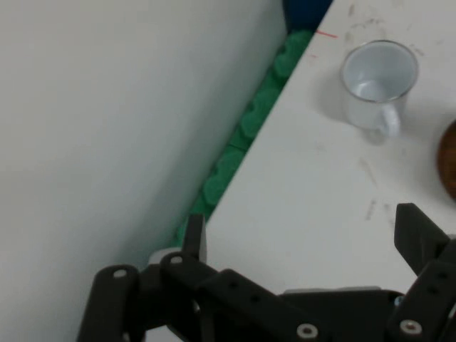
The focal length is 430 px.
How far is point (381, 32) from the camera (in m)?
0.61
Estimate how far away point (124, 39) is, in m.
0.52
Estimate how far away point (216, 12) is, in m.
0.67
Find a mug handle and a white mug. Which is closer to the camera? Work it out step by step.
Mug handle: at (390, 124), depth ~ 49.6 cm
White mug: at (379, 71), depth ~ 56.1 cm
Compare the depths: 49.6 < 56.1
Answer: mug handle
